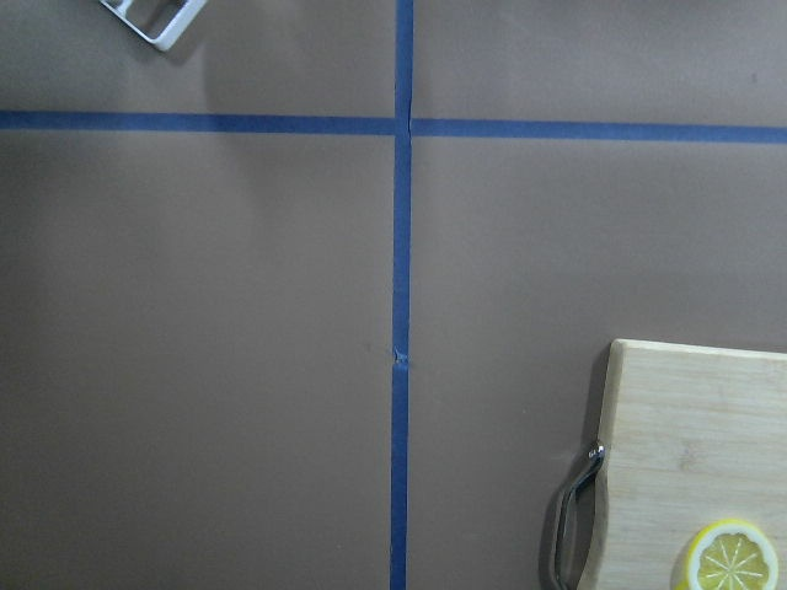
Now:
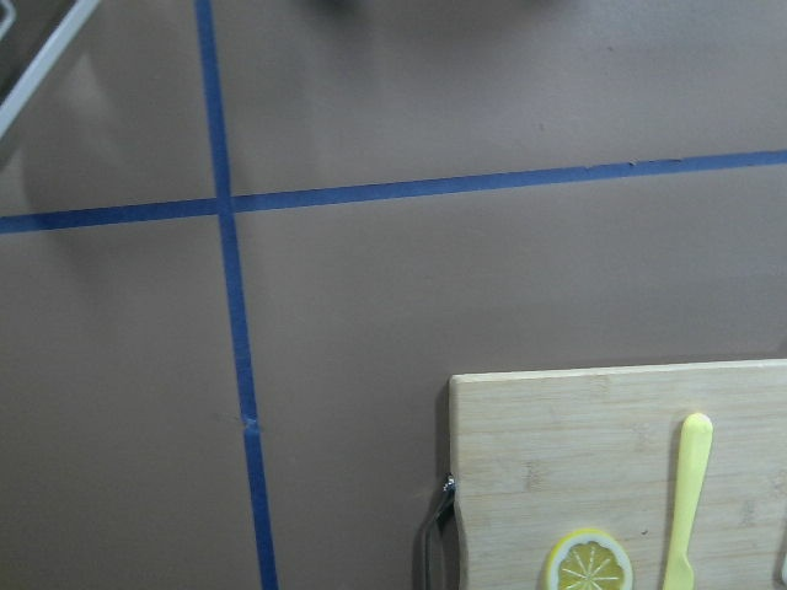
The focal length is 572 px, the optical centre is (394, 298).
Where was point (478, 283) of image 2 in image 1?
[658, 243]
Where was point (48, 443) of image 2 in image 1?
[200, 349]
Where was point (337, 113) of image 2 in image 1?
[534, 39]
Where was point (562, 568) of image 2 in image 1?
[705, 555]
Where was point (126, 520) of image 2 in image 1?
[266, 437]
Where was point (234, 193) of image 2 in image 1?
[413, 115]
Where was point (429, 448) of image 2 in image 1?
[579, 410]
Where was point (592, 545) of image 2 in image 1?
[739, 537]
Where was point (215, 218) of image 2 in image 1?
[392, 139]
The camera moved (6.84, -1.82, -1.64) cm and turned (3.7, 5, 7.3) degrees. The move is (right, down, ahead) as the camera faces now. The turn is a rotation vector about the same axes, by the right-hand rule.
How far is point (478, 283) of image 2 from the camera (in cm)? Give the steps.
Match in image 1: (658, 243)
Lens distortion: small
Without the rotation = (658, 243) rotated by (-3.7, -5, -7.3) degrees = (592, 253)
Disparity in x = 592 - 478 = 114 px
Pixels from centre = 592 - 394 = 198 px
Depth = (focal length · move right - pixels from centre · move ahead) / disparity = (572 · 6.84 - 198 · (-1.64)) / 114 = (3912.48 - (-324.72)) / 114 = 4237.2 / 114 = 37.2 cm
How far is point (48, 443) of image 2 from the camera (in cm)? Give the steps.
Match in image 1: (200, 349)
Lens distortion: small
Without the rotation = (200, 349) rotated by (-3.7, -5, -7.3) degrees = (151, 417)
Disparity in x = 151 - 48 = 103 px
Pixels from centre = 151 - 394 = -243 px
Depth = (focal length · move right - pixels from centre · move ahead) / disparity = (572 · 6.84 - (-243) · (-1.64)) / 103 = (3912.48 - 398.52) / 103 = 3513.96 / 103 = 34.1 cm
